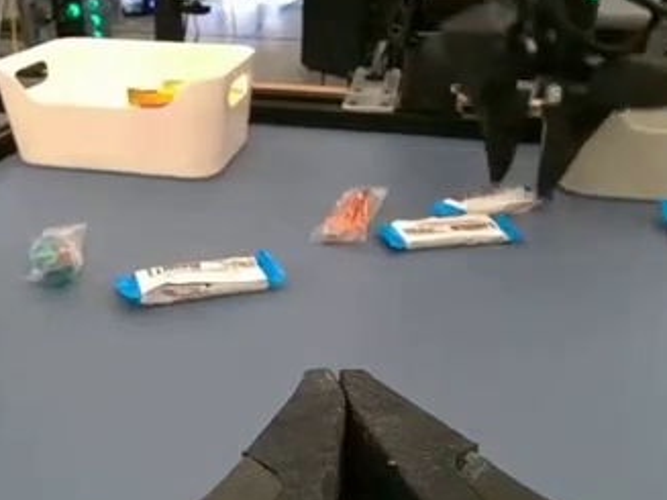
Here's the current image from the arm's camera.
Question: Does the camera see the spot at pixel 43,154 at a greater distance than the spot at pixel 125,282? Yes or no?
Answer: Yes

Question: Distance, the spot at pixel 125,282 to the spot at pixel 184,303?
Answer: Around 3 cm, point to point.

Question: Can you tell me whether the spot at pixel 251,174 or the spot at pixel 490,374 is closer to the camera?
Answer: Closer: the spot at pixel 490,374

